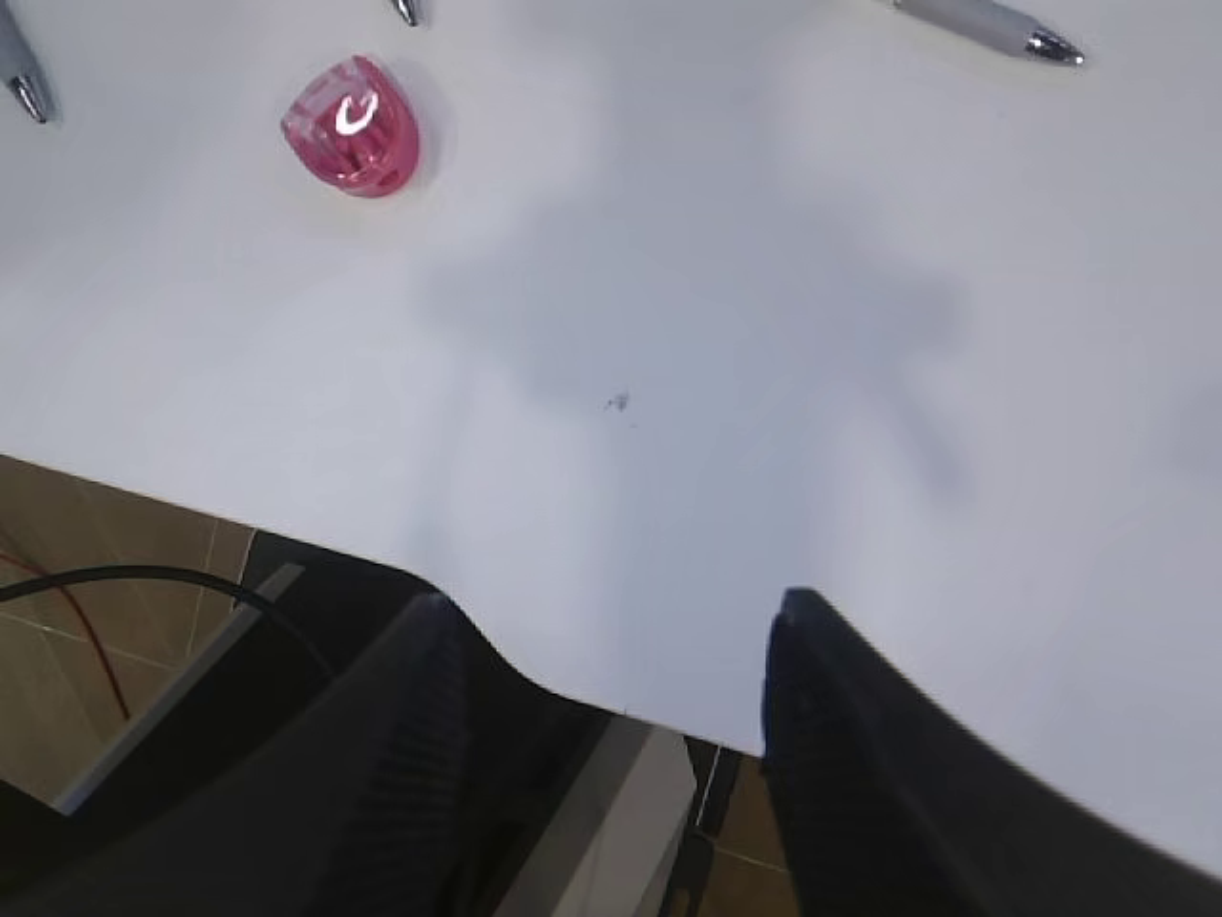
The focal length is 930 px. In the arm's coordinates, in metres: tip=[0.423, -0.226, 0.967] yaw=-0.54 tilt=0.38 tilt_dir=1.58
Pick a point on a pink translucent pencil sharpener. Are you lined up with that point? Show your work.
Pink translucent pencil sharpener: pixel (354, 132)
Spot straight below the gripper: (712, 445)
Error right in the image: about -0.113 m
Error up in the image: about 0.097 m
Image right, in the arm's axes = (cos(yaw), sin(yaw)) = (cos(-0.54), sin(-0.54)) = (0.858, -0.514)
Image up, in the arm's axes = (-sin(yaw), cos(yaw)) = (0.514, 0.858)
Move = error right * image right + error up * image up = -0.113 * (0.858, -0.514) + 0.097 * (0.514, 0.858) = (-0.047, 0.141) m
Target = tip + move = (0.423, -0.226) + (-0.047, 0.141) = (0.376, -0.085) m
Distance to move = sqrt((-0.047)^2 + 0.141^2) = 0.149 m
Lined up (within 0.02 m)? 0.149 >= 0.02, so no
